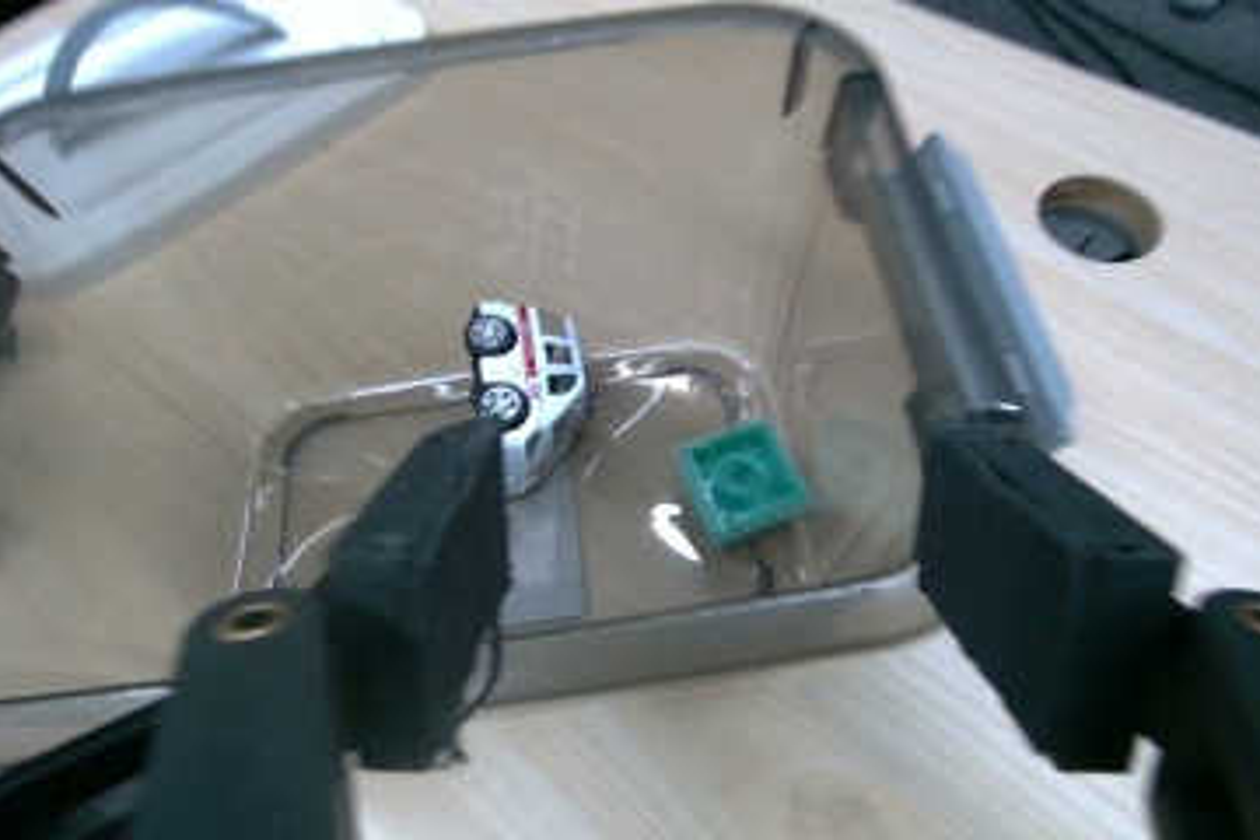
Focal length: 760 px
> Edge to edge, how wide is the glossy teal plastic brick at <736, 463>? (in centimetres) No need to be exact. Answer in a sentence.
The real-world width of the glossy teal plastic brick at <736, 463> is close to 4 centimetres.
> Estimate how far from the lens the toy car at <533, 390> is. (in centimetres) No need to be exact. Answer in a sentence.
Relative to the camera, the toy car at <533, 390> sits at a depth of 25 centimetres.
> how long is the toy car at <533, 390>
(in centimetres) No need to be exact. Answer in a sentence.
The longest visible dimension of the toy car at <533, 390> is 6 centimetres.
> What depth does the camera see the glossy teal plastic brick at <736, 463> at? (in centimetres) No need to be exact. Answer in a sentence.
The range from the camera to the glossy teal plastic brick at <736, 463> is 25 centimetres.
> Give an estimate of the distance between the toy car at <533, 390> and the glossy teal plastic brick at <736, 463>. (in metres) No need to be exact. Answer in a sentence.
A straight line from the toy car at <533, 390> to the glossy teal plastic brick at <736, 463> would be 0.07 metres long.
